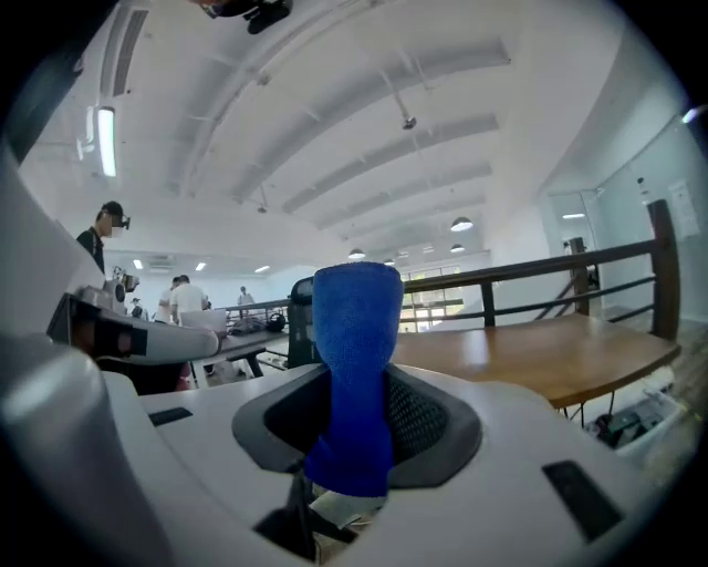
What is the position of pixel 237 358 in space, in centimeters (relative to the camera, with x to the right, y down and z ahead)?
(-62.9, 40.4, 73.2)

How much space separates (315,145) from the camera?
8.087ft

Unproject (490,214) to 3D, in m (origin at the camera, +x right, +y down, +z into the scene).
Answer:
(3.976, -2.000, 3.976)

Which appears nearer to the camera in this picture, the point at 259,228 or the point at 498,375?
the point at 498,375

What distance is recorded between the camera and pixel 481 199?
4047mm

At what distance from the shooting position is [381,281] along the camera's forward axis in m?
0.10

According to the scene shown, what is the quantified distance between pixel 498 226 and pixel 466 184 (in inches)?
59.71

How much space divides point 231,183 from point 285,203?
1.57 metres

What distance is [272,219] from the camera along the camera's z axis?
14.300ft

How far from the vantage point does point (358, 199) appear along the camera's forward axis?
437.6 cm

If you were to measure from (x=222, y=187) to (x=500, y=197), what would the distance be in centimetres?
631.0

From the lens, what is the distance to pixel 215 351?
747mm

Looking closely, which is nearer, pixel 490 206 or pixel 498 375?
pixel 498 375

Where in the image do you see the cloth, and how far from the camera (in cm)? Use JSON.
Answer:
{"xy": [354, 377], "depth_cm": 8.6}

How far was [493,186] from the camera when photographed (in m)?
3.13

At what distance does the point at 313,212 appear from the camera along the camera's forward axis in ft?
15.19

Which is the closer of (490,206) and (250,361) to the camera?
(250,361)

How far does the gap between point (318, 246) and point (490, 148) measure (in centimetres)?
547.4
